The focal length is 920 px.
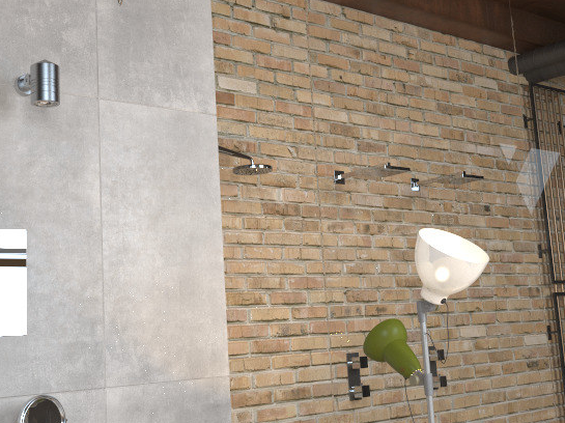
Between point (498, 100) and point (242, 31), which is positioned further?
point (242, 31)

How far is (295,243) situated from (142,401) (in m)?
1.45

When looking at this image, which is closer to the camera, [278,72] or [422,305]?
[422,305]

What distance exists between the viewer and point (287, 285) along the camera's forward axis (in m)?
4.74

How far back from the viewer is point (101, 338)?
140 inches

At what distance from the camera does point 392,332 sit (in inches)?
133

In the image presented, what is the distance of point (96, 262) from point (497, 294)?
5.84 ft

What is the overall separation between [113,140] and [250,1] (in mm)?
1505

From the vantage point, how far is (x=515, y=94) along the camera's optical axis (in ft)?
14.7

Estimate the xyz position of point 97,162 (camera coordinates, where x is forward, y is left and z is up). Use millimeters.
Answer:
(3666, 723, 195)

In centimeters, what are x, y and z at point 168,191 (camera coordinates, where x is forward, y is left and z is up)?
(386, 47, 9)

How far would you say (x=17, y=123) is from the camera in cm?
348

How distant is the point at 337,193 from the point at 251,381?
1.33 meters

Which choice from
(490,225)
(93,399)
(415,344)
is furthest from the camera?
(490,225)

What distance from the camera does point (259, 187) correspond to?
4.72 metres

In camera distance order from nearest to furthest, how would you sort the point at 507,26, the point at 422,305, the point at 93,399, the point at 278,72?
1. the point at 422,305
2. the point at 93,399
3. the point at 507,26
4. the point at 278,72

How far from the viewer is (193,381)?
380cm

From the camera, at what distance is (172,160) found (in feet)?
12.8

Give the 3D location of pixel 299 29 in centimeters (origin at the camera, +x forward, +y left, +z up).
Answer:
(507, -9, 101)

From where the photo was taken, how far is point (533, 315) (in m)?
4.30

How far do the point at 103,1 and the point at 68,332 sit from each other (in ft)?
4.40

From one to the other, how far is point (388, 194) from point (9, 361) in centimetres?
158

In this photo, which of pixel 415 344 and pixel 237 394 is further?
pixel 237 394
